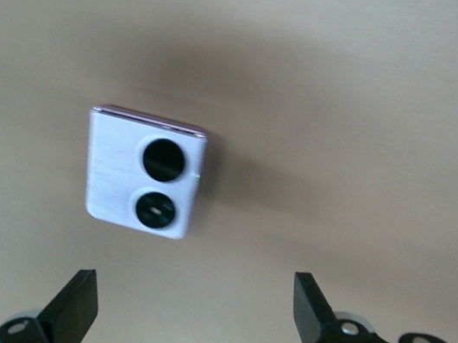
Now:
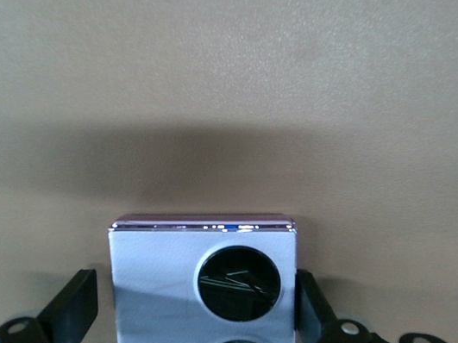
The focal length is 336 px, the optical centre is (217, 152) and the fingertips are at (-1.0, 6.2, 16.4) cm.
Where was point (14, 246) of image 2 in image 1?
[28, 106]
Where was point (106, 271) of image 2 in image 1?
[87, 136]
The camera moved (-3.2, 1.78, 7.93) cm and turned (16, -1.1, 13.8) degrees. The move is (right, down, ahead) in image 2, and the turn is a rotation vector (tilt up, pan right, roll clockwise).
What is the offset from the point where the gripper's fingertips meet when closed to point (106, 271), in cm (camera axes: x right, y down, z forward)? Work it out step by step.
Same point in image 1: (87, 136)
Lens distortion: small, but there's too little parallax to triangulate reliably
Estimated depth ≈ 14.6 cm
Right of the camera = (x - centre x) * depth / focal length = (106 - 217) * 14.6 / 336 = -4.8 cm
Down from the camera = (y - centre y) * depth / focal length = (271 - 152) * 14.6 / 336 = 5.2 cm
Offset = (right, down, depth) - fingertips = (-4.8, 5.2, 14.6) - (-1.0, 6.2, 16.4) = (-3.8, -1.0, -1.8) cm
Is that point where the fingertips would close? maybe
